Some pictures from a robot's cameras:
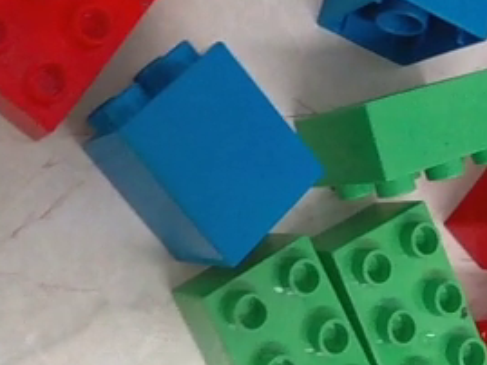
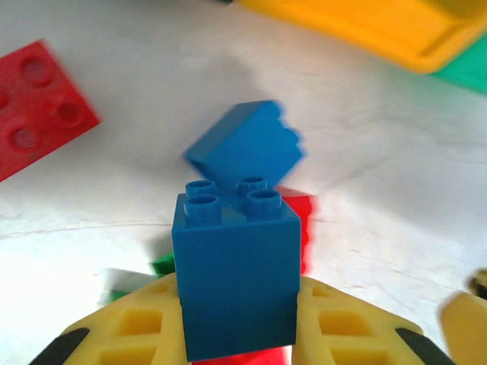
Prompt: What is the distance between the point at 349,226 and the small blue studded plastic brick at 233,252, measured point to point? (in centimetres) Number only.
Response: 15.3

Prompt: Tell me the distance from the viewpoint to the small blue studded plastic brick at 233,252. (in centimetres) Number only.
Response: 6.9

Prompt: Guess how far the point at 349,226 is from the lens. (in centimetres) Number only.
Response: 20.1

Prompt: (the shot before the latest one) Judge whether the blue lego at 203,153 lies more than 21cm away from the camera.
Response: no

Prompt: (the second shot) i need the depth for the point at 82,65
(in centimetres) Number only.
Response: 11.9

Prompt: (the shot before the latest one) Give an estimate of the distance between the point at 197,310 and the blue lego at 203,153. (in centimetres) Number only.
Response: 4.0

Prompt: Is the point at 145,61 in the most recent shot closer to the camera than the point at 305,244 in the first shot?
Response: yes

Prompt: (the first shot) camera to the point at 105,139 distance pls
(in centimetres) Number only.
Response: 15.3

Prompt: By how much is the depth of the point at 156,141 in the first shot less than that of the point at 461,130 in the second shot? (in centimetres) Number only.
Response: 9.0

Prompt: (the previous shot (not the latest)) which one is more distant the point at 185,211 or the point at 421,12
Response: point at 421,12

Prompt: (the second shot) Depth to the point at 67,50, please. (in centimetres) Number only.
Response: 11.6

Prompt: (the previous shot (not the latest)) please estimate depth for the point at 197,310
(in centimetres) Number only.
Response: 16.8

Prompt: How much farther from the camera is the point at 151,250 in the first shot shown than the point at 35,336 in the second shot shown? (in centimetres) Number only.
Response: 4.8

